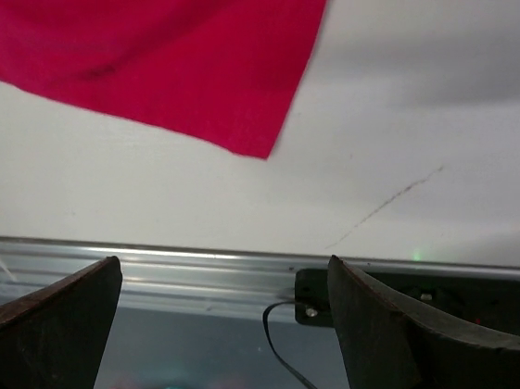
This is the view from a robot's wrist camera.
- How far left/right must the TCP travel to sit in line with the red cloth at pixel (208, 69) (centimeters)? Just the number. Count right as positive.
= -1.1
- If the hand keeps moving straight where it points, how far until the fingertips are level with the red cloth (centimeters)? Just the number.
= 11.3
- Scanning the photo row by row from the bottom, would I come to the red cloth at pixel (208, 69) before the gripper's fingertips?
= no
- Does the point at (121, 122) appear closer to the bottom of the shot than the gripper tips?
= no
